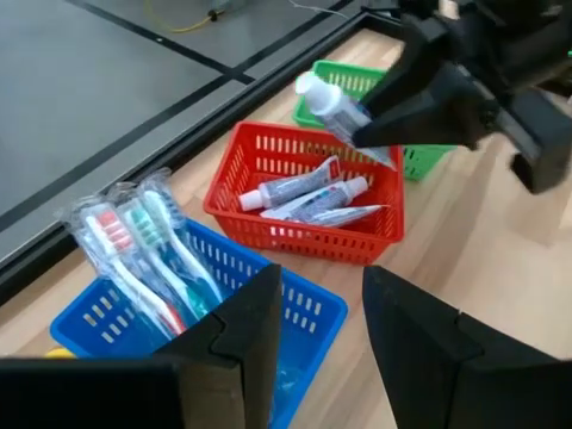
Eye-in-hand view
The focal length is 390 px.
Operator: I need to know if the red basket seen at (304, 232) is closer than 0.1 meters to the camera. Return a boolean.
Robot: False
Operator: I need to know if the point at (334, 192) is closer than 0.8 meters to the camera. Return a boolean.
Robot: True
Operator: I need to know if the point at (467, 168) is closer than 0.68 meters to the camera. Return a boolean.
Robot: True
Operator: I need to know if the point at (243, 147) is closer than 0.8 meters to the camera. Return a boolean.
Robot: True
